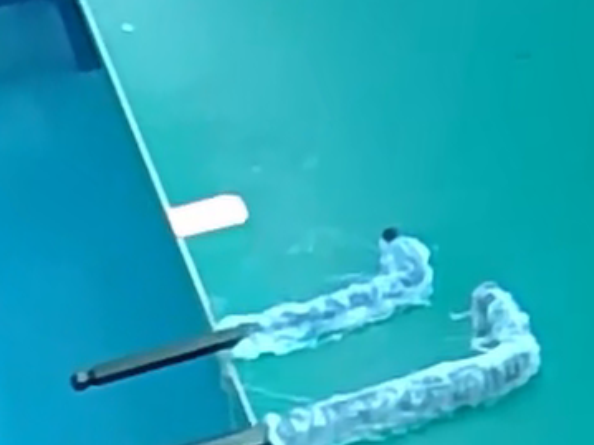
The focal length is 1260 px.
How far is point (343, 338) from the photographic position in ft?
1.687

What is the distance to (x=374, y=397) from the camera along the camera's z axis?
0.467m

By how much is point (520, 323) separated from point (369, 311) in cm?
6.3

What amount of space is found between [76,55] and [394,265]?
1.686 meters

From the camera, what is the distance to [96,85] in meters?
2.268

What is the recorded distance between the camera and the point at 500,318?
500mm

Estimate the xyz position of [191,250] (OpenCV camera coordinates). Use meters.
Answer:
(-0.049, 0.013, 0.588)

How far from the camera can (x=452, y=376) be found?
47.4 cm

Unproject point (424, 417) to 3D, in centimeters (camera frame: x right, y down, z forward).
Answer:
(4.8, 7.3, 47.0)

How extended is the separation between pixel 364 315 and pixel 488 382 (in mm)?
66

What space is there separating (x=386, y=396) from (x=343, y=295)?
0.066m

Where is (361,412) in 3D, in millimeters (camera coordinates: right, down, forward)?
(24, 70, 466)

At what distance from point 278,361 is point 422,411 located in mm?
68

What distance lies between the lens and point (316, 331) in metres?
0.513

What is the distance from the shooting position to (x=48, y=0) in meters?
1.993

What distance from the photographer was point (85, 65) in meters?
2.194

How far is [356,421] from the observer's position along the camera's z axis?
18.31 inches

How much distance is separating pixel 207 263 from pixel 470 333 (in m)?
0.140
